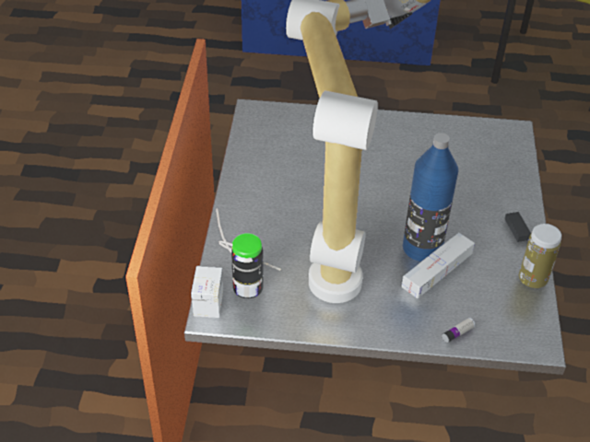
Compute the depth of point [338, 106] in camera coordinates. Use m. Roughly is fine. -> 1.5 m
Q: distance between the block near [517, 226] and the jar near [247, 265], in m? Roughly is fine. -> 0.6 m
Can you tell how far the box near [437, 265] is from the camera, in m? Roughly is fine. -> 1.9 m
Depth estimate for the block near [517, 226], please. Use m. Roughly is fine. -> 2.0 m
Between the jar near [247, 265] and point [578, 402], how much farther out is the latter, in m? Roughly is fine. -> 0.7 m
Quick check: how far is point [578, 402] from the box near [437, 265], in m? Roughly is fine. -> 0.9 m
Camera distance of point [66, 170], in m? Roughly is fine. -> 3.1 m
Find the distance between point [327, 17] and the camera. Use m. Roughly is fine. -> 1.9 m
